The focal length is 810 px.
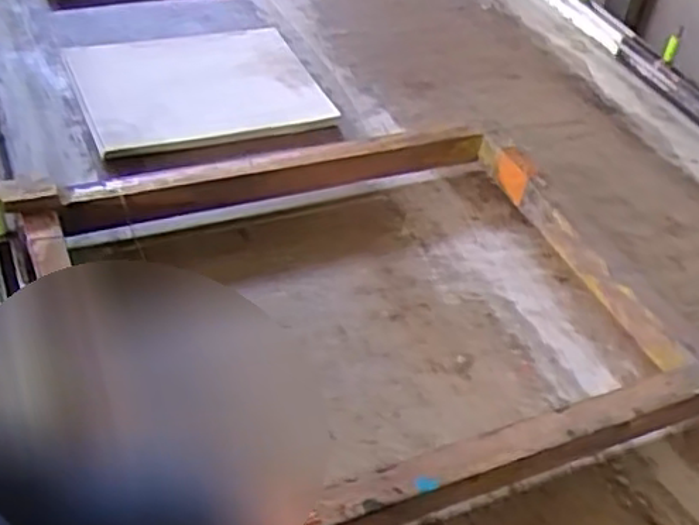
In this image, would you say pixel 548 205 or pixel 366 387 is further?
pixel 548 205

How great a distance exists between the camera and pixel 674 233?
85.1cm

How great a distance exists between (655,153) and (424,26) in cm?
38.4

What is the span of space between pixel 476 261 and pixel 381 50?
1.328 ft

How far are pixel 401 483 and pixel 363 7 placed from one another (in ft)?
2.63

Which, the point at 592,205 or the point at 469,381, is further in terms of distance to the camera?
the point at 592,205

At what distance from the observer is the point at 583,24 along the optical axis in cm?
121.3

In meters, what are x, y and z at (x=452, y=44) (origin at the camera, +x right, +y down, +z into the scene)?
(0.143, -0.302, 1.125)

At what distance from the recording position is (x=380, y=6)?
116.9 centimetres

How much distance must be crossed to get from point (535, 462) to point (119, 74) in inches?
27.85

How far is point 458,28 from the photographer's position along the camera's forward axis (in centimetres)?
116.1

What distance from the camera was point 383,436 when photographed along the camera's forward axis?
63.4cm

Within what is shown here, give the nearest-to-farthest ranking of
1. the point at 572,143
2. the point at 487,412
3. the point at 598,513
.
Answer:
the point at 598,513 → the point at 487,412 → the point at 572,143

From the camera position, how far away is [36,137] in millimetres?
919

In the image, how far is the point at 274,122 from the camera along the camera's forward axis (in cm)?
96.1

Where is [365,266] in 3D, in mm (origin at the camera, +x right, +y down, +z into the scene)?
(15, 3, 784)

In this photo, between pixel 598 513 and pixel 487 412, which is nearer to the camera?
pixel 598 513

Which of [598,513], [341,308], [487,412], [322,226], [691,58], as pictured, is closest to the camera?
[598,513]

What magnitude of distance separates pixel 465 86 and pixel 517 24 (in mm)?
238

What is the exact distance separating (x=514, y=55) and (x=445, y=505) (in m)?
0.75

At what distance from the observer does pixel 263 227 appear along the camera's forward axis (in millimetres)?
804

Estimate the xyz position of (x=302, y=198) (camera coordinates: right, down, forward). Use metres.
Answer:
(-0.048, -0.066, 0.836)

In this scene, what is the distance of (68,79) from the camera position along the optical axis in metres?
0.97
